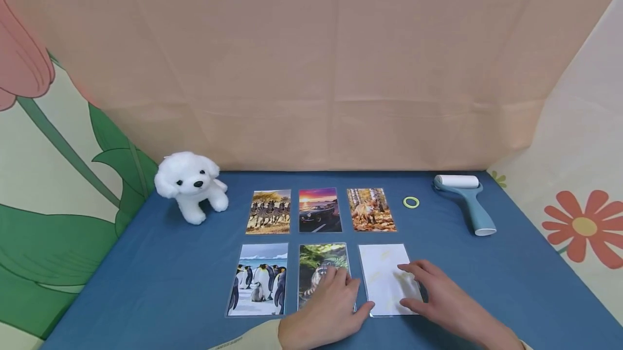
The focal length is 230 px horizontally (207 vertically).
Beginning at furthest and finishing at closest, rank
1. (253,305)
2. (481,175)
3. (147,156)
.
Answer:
(481,175), (147,156), (253,305)

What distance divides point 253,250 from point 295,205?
0.538 ft

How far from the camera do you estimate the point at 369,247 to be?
527 millimetres

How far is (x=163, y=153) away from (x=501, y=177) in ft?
3.21

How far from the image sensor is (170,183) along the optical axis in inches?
18.46

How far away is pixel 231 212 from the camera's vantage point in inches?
23.55

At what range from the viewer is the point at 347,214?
60.3cm

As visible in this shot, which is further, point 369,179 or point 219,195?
point 369,179

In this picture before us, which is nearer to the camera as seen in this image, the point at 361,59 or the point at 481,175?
the point at 361,59

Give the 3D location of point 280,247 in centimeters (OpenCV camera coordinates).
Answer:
(-8.1, 18.3, 52.4)

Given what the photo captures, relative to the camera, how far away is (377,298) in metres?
0.44

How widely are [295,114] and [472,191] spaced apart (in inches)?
20.25

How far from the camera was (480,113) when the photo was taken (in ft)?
1.74

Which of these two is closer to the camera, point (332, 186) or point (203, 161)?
point (203, 161)

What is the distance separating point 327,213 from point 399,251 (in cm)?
19.3

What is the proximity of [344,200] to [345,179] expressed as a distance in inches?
3.45

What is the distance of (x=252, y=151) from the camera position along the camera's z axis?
623 millimetres

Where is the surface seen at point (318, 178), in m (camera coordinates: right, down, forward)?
(0.008, 0.011, 0.701)

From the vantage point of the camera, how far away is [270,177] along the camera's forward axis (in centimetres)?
69.7

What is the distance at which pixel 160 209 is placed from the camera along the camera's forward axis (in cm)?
61.0

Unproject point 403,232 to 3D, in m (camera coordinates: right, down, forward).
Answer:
(0.215, 0.156, 0.562)

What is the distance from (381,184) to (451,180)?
0.19 metres

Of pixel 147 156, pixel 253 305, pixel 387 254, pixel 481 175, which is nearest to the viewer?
pixel 253 305
